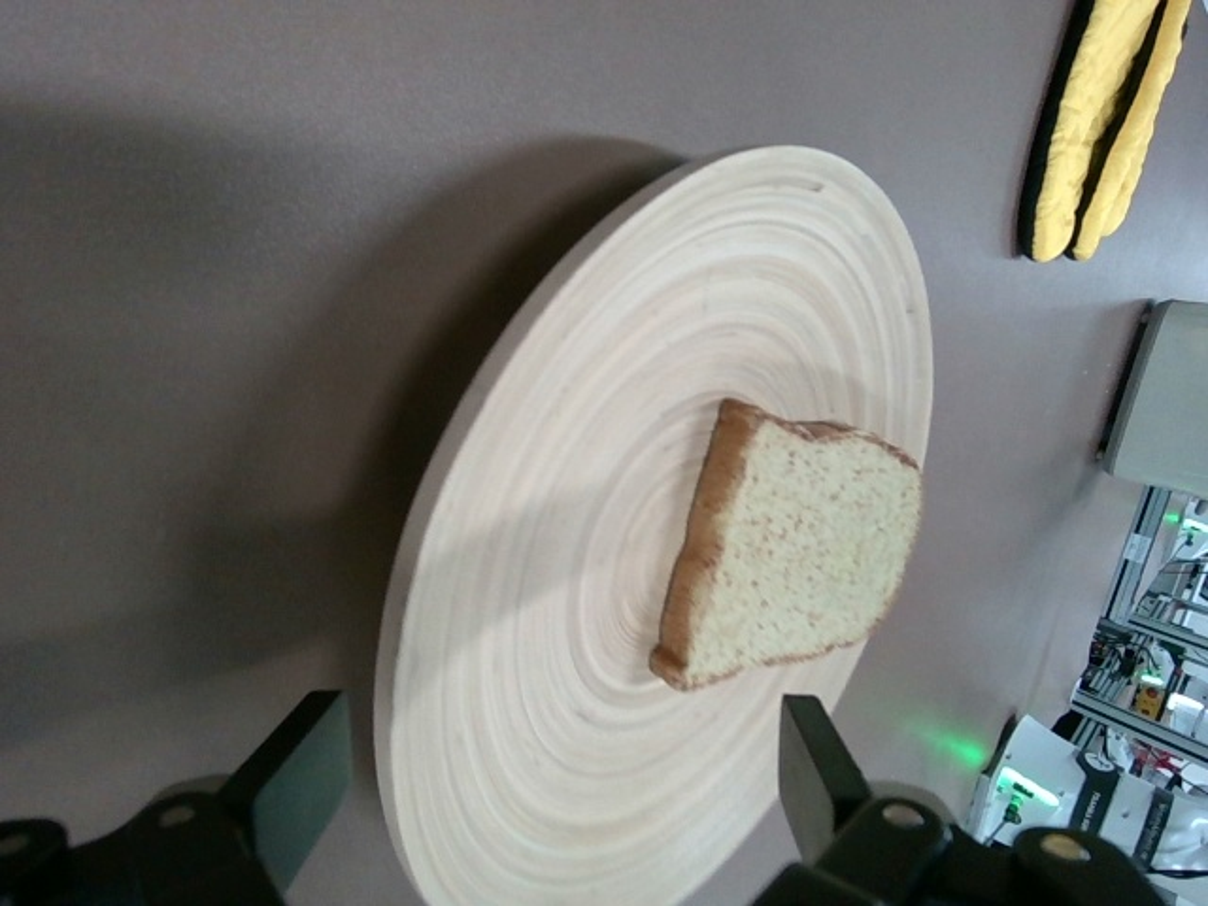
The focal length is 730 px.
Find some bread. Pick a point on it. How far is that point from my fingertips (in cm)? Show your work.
Where the fingertips would meet: at (564, 737), depth ~ 16.4 cm
Bread: at (803, 520), depth ~ 31.3 cm
Forward = object depth - fingertip depth = 31.3 - 16.4 = 14.9 cm
Right of the fingertips ~ 9.3 cm
Down from the fingertips ~ -3.7 cm
Straight-line distance = sqrt(forward**2 + right**2 + down**2) = sqrt(14.9**2 + 9.3**2 + (-3.7)**2) = 17.9 cm
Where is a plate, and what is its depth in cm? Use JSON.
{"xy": [548, 774], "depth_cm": 26.3}
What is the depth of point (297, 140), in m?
0.16
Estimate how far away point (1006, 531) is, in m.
0.75
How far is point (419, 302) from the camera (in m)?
0.20
